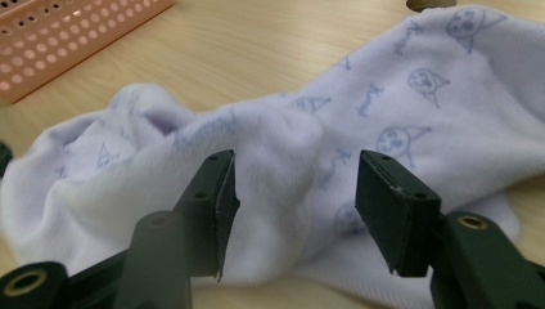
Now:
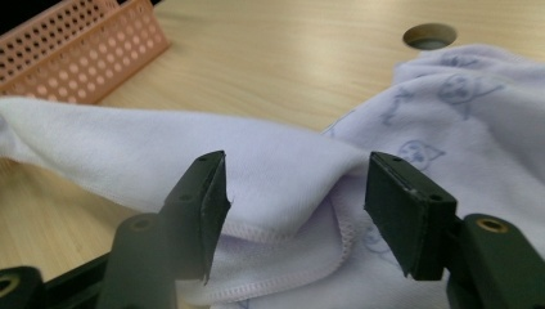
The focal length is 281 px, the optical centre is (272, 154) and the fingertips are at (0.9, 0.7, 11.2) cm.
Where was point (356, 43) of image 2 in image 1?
[359, 5]
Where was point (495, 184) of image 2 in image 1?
[493, 110]
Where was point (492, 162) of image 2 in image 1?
[490, 92]
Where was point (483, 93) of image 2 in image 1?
[489, 24]
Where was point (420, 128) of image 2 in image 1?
[429, 58]
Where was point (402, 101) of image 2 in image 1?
[413, 33]
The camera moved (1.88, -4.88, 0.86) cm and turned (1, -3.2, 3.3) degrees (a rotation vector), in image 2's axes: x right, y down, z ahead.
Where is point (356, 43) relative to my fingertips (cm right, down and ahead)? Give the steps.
Match in image 1: (359, 5)
Lens distortion: small
Without the rotation = (359, 5) rotated by (-1, 3.2, -3.3) degrees = (367, 3)
Disparity in y = 3 − 43 = -40 px
Pixels from centre = 3 − 154 = -151 px
Depth = (focal length × move down − pixels from centre × move ahead) ÷ disparity = (281 × (-4.88) − (-151) × 0.86) ÷ (-40) = (-1371.28 − (-129.86)) ÷ (-40) = -1241.42 ÷ (-40) = 31.0 cm
Right of the camera = (x − centre x) × depth ÷ focal length = (356 − 272) × 31.0 ÷ 281 = 9.3 cm
Down from the camera = (y − centre y) × depth ÷ focal length = (43 − 154) × 31.0 ÷ 281 = -12.2 cm
Offset = (right, down, depth) − fingertips = (9.3, -12.2, 31.0) − (0.9, 0.7, 11.2) = (8.4, -12.9, 19.8) cm
Between the fingers? no
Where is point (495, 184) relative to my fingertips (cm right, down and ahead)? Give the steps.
Match in image 1: (493, 110)
Lens distortion: small
Without the rotation = (493, 110) rotated by (-1, 3.2, -3.3) degrees = (516, 99)
Disparity in y = 99 − 184 = -85 px
Pixels from centre = 99 − 154 = -55 px
Depth = (focal length × move down − pixels from centre × move ahead) ÷ disparity = (281 × (-4.88) − (-55) × 0.86) ÷ (-85) = (-1371.28 − (-47.3)) ÷ (-85) = -1323.98 ÷ (-85) = 15.6 cm
Right of the camera ≈ 12.6 cm
Down from the camera ≈ 1.7 cm
Offset = (right, down, depth) − fingertips = (12.6, 1.7, 15.6) − (0.9, 0.7, 11.2) = (11.7, 1.0, 4.4) cm
Between the fingers? no
